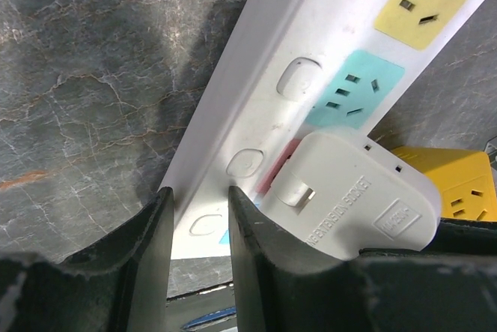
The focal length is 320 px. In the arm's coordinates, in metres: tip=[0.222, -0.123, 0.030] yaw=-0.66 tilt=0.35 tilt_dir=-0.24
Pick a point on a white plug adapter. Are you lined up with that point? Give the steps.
White plug adapter: pixel (349, 197)
Going straight down, the gripper lands at: (199, 193)
Gap right in the image ≈ 0.049 m
Gap up in the image ≈ 0.018 m
Image right, in the arm's axes = (cos(yaw), sin(yaw)) = (cos(-0.66), sin(-0.66)) = (0.790, -0.613)
Image up, in the arm's axes = (-sin(yaw), cos(yaw)) = (0.613, 0.790)
Move = gap right × image right + gap up × image up = 0.049 × (0.790, -0.613) + 0.018 × (0.613, 0.790) = (0.050, -0.016) m
New position = tip + move = (0.222, -0.123) + (0.050, -0.016) = (0.272, -0.139) m
Length of the move = √(0.050² + (-0.016)²) = 0.052 m
Lined up (within 0.02 m)? 0.052 ≥ 0.02, so no
